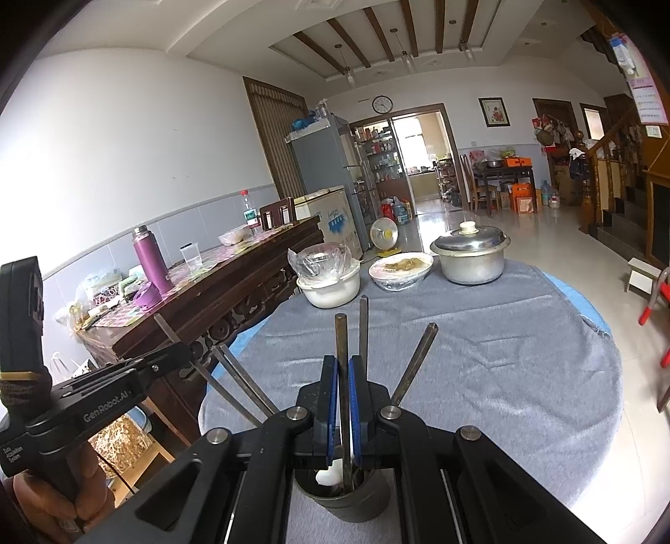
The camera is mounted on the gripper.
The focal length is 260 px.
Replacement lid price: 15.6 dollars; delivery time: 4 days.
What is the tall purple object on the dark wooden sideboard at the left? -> a bottle or thermos flask
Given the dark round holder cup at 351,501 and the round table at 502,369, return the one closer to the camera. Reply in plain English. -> The dark round holder cup is in front.
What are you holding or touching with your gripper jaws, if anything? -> a thin upright stick
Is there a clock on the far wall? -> Yes, a round clock hangs on the far wall.
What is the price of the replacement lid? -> 15.6 dollars
